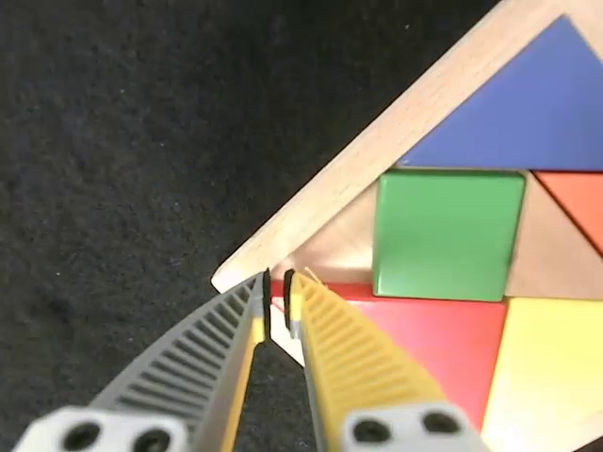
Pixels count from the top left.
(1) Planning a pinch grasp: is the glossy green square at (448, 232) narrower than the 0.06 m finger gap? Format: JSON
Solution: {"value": true}
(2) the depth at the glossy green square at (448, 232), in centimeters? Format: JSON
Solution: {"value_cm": 11.9}
